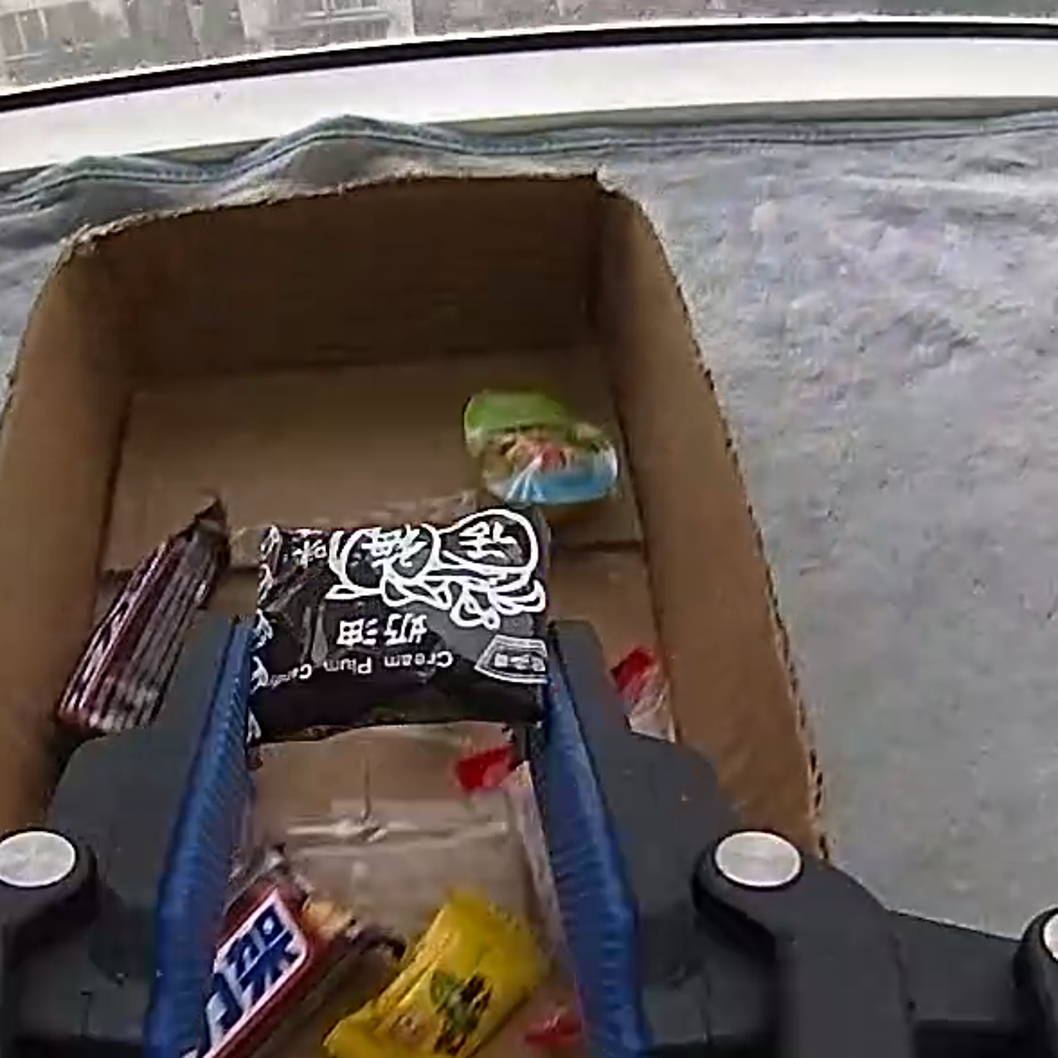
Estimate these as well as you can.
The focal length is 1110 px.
Swinging the camera right or left would put the cardboard box at pixel (277, 357) farther from the centre of view. Which is it? -> right
To centre the cardboard box at pixel (277, 357) in the photo, should the cardboard box at pixel (277, 357) be slid left or right, as seen from the camera? -> right
